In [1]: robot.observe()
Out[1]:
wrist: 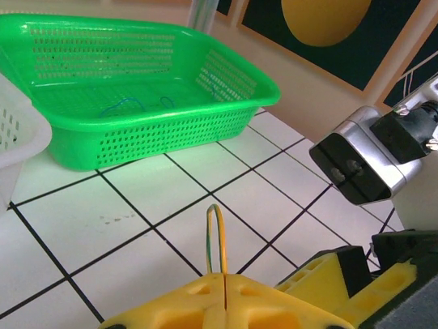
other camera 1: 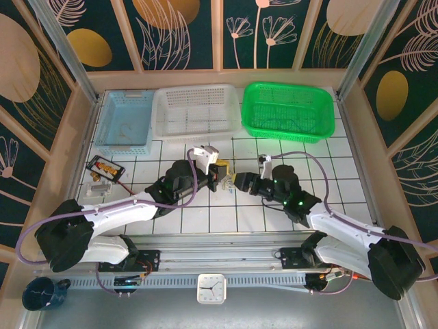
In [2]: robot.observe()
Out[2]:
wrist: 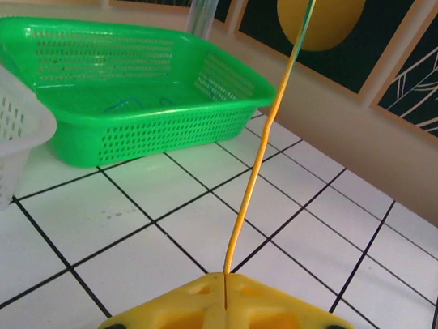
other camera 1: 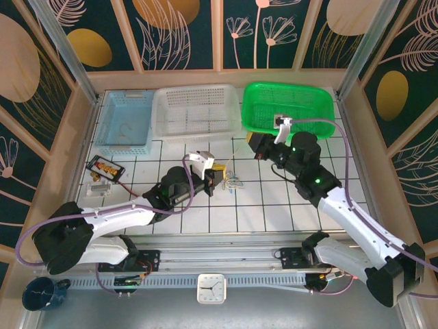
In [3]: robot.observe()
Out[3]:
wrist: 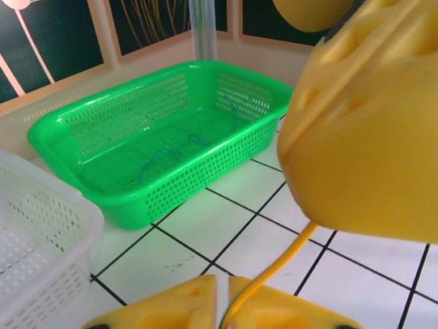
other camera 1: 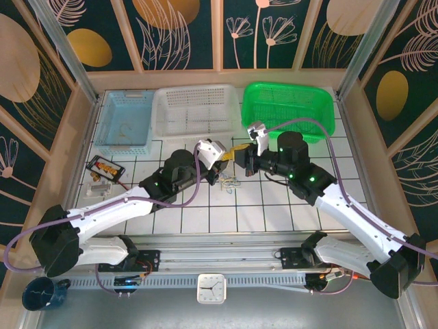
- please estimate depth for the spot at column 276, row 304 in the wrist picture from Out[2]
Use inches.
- 2.8 inches
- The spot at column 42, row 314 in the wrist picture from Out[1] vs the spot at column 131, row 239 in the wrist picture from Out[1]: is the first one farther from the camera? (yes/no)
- No
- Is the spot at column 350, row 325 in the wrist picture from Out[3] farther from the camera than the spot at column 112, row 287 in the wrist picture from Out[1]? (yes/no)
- No
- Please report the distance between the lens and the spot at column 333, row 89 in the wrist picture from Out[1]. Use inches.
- 25.3 inches
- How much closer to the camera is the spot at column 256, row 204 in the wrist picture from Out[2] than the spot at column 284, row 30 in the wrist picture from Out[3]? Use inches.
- 9.4 inches
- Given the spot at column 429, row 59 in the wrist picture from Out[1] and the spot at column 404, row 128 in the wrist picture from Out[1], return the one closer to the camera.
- The spot at column 404, row 128 in the wrist picture from Out[1]
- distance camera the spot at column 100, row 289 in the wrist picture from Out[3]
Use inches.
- 14.2 inches
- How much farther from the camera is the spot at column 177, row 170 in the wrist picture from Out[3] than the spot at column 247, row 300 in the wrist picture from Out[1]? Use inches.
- 11.8 inches
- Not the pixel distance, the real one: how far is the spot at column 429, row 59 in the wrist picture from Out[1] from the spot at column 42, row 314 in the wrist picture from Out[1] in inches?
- 25.1 inches
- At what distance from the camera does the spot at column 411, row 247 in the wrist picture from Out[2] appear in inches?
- 18.5 inches
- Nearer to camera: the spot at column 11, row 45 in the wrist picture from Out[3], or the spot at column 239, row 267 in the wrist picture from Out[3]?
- The spot at column 239, row 267 in the wrist picture from Out[3]
